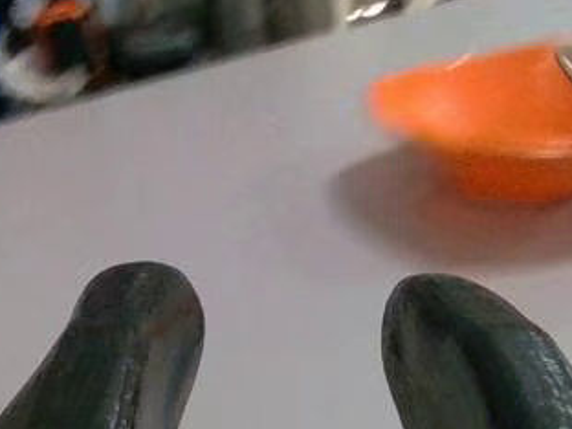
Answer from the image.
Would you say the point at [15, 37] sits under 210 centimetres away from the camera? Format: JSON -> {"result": true}
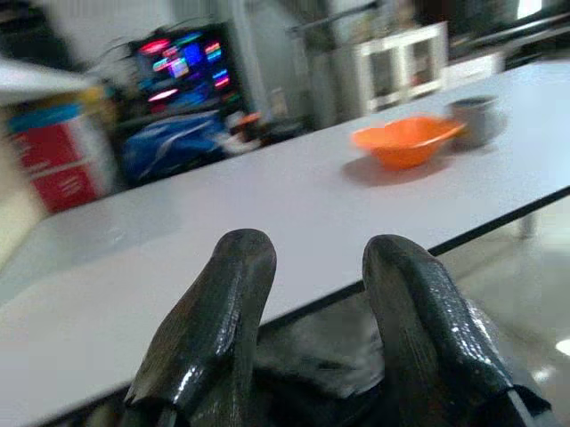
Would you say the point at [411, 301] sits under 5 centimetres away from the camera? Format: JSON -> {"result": false}
